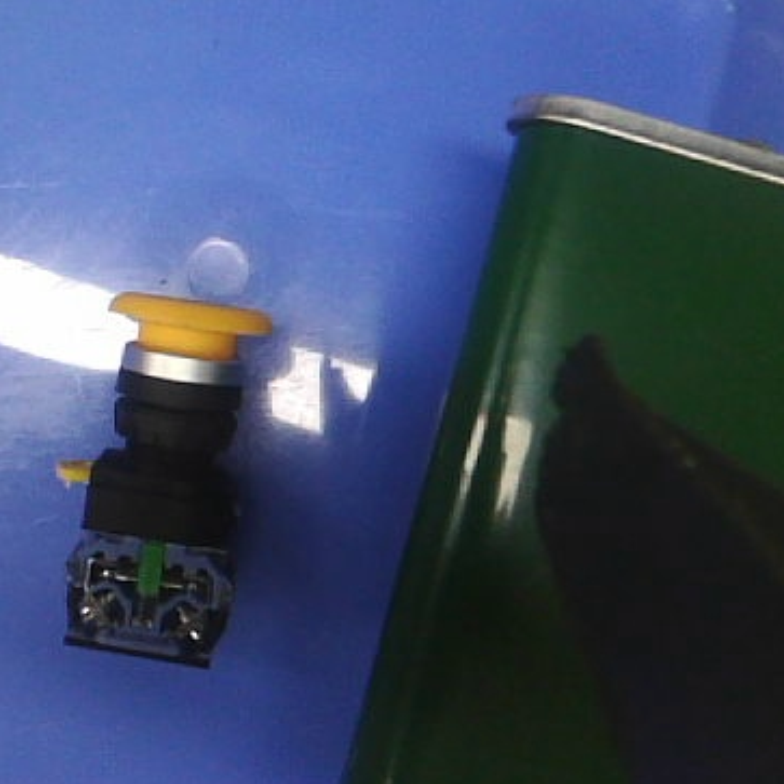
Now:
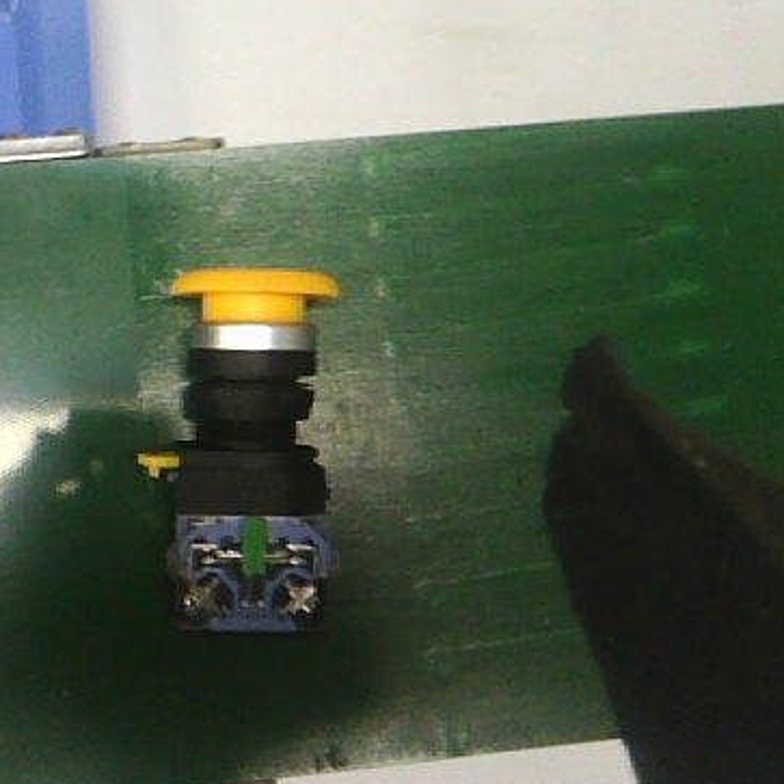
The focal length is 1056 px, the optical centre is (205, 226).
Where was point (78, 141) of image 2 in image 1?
out of view
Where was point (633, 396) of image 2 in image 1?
on the gripper
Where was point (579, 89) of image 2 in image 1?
out of view
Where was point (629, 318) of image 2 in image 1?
out of view
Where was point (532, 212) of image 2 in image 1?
out of view
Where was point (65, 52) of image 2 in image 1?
out of view
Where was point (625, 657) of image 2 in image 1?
on the gripper
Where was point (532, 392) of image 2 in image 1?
out of view
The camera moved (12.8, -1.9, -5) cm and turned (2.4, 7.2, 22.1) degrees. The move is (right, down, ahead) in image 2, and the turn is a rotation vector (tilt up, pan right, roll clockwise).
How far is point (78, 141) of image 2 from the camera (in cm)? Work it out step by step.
In image 1: out of view, so can't triangulate
Depth by eye ≈ 25.9 cm
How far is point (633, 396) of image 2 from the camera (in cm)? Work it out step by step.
In image 1: it moves with the camera, so can't triangulate
Depth by eye ≈ 9.6 cm
